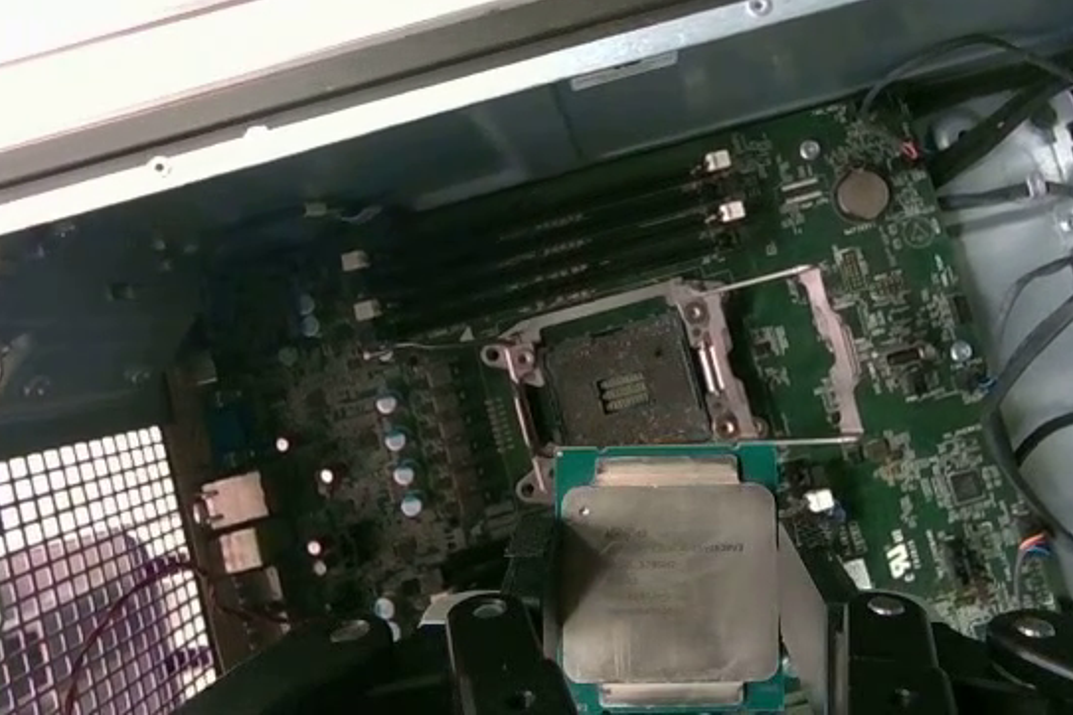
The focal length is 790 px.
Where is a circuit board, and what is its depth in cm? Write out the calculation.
Position in the image: (751, 281)
Edge pixels: (284, 514), (977, 351)
Span in pixels = sqrt((977 - 284)**2 + (514 - 351)**2) = 712 px
True span ~ 28.3 cm
Depth = focal length * true span / span in pixels = 790 * 28.3 / 712 = 31.4 cm
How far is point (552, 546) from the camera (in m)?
0.147
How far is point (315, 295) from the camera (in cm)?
32.0
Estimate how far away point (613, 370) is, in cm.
31.3
